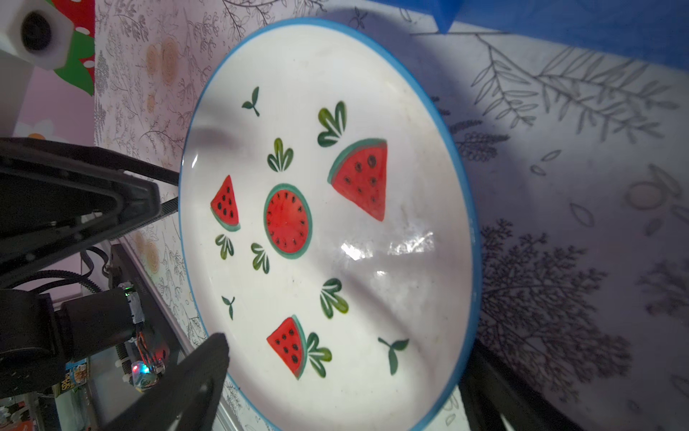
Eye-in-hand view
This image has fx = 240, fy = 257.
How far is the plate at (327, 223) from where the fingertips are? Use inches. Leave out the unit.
2.1
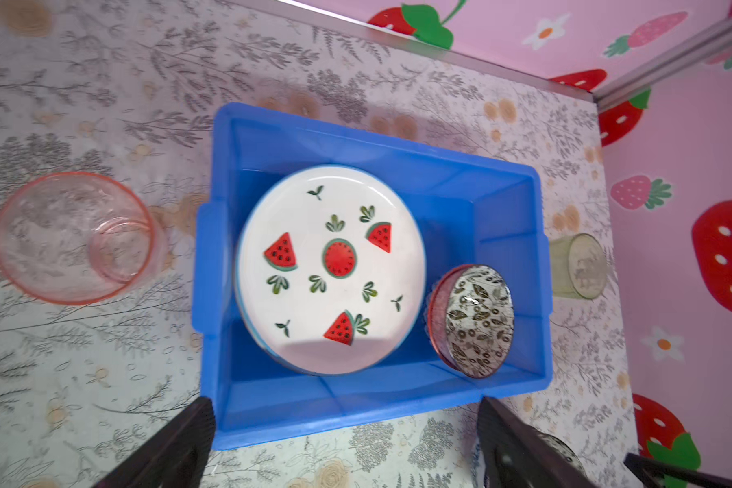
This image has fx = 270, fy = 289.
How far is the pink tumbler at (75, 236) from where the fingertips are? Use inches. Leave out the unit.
11.7
